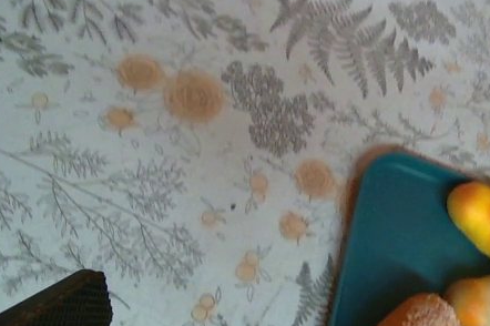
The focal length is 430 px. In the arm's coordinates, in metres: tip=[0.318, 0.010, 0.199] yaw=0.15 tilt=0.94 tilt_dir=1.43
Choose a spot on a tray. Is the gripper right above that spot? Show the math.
Tray: pixel (406, 250)
Spot straight below the gripper: (198, 320)
Gap right in the image ≈ 0.145 m
Gap up in the image ≈ 0.050 m
Image right, in the arm's axes = (cos(yaw), sin(yaw)) = (cos(0.15), sin(0.15)) = (0.989, 0.149)
Image up, in the arm's axes = (-sin(yaw), cos(yaw)) = (-0.149, 0.989)
Move = gap right × image right + gap up × image up = 0.145 × (0.989, 0.149) + 0.050 × (-0.149, 0.989) = (0.136, 0.071) m
Target = tip + move = (0.318, 0.010) + (0.136, 0.071) = (0.454, 0.081) m
Distance to move = √(0.136² + 0.071²) = 0.153 m
Lined up (within 0.02 m)? 0.153 ≥ 0.02, so no
